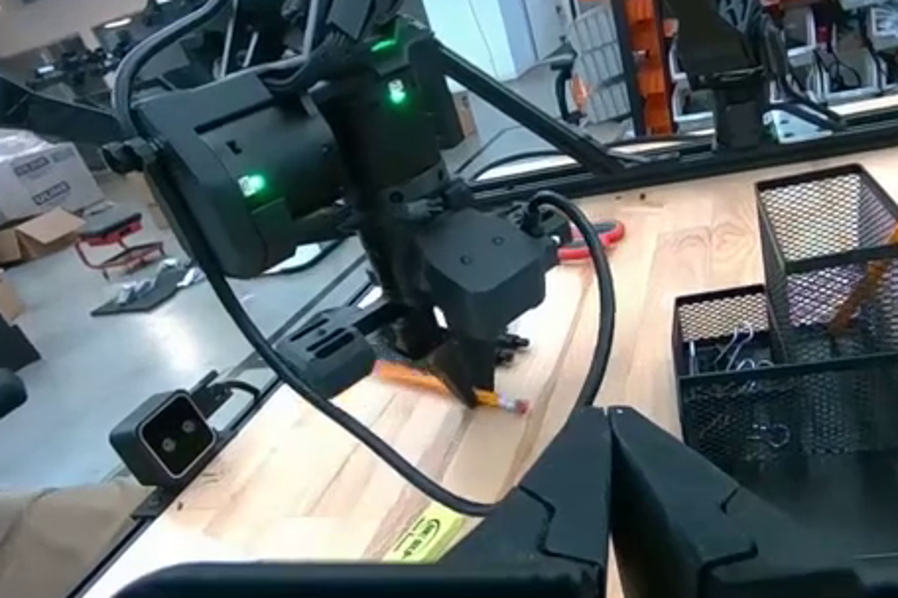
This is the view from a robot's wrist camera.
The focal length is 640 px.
How far to the side of the end effector does the organizer at (828, 211) lie?
5.4 inches to the right.
Need depth of the organizer at (828, 211) from the camera.
About 12.8 inches.
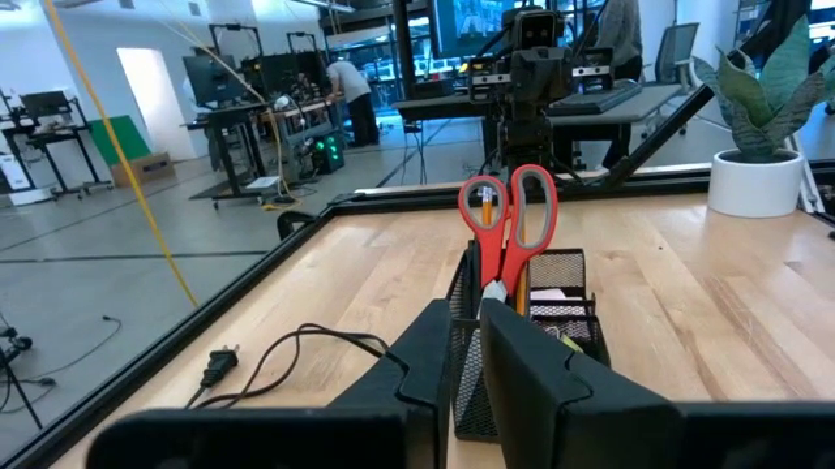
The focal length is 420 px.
How far to the side of the end effector does the plug at (222, 357) lie?
8.1 inches to the left.
Need depth of the plug at (222, 357) from the camera.
About 16.2 inches.
